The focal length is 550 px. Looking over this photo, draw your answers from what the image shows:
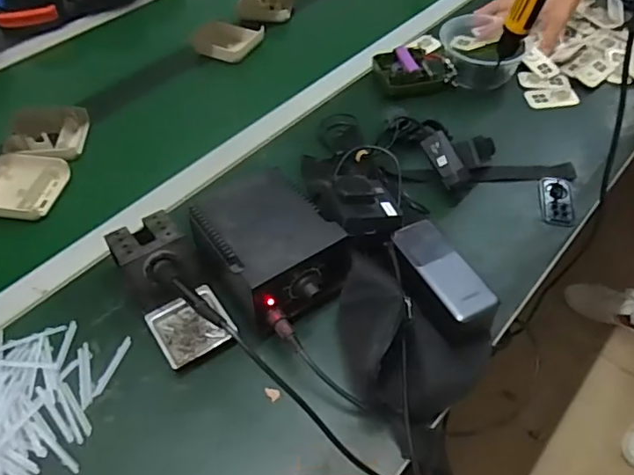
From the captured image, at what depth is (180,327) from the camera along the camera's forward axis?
56.9 centimetres

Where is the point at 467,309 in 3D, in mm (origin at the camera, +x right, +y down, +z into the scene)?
(147, 70, 531)

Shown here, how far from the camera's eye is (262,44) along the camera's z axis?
949 millimetres

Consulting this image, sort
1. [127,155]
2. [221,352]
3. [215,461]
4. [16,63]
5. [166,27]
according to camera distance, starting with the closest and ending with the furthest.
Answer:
[215,461], [221,352], [127,155], [16,63], [166,27]

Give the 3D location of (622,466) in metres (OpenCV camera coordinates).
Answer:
(0.677, 0.508, 1.204)

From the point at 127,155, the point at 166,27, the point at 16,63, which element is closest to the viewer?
the point at 127,155

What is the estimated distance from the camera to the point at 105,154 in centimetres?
79.8

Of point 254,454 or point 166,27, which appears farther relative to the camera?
point 166,27

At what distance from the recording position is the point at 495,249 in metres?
0.640

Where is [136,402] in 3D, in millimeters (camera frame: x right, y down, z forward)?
(-171, 156, 529)

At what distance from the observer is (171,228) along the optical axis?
22.72 inches

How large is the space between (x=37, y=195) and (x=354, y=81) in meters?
0.477

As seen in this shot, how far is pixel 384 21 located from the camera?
3.469ft

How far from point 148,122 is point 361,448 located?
1.908ft

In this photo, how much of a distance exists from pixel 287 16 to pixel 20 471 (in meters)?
0.820

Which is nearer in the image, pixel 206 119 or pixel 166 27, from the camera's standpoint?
pixel 206 119

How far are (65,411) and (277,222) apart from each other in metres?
0.265

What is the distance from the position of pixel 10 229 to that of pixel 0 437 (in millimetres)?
356

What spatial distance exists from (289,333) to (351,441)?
0.371 ft

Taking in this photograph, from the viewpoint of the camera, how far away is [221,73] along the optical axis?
0.909m

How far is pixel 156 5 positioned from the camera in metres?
1.138

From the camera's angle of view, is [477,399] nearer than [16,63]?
No

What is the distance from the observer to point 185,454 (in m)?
0.498
